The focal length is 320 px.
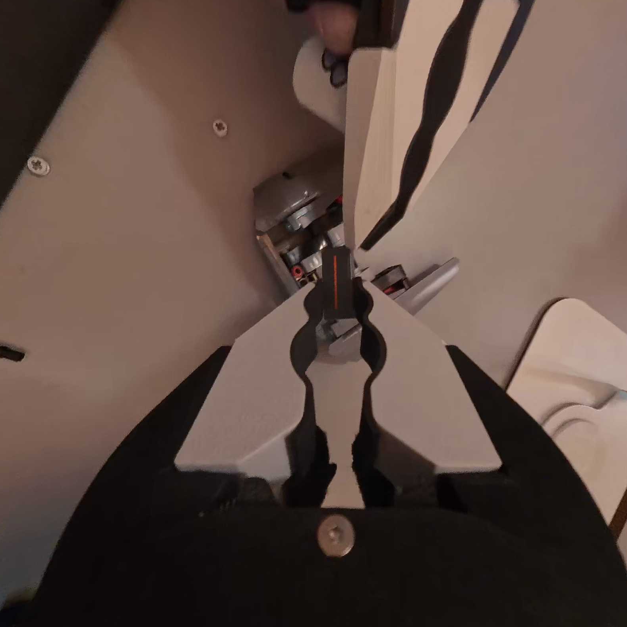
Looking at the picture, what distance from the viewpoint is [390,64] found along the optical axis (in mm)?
89

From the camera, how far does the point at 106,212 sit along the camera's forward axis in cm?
17.9

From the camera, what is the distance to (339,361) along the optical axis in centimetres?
21.1

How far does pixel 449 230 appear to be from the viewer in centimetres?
21.8

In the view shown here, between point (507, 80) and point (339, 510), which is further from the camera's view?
point (507, 80)

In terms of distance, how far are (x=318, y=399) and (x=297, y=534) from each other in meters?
0.163

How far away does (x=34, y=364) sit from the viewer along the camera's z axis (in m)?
0.180

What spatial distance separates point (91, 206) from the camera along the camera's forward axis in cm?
17.8

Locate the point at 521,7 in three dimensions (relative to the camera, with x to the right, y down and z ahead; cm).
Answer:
(7.9, -11.5, 11.4)

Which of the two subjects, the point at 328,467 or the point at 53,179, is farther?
the point at 328,467

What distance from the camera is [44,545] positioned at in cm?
18.8

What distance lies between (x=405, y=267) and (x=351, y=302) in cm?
9.1

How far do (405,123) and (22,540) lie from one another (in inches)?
10.74

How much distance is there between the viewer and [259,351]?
0.093 metres

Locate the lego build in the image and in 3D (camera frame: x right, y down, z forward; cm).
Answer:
[300, 229], at (-0.6, -4.8, 18.8)

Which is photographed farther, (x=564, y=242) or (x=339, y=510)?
(x=564, y=242)

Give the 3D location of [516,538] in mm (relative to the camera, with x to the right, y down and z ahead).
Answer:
(32, 35, 47)

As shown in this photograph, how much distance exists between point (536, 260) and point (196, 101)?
0.253 metres
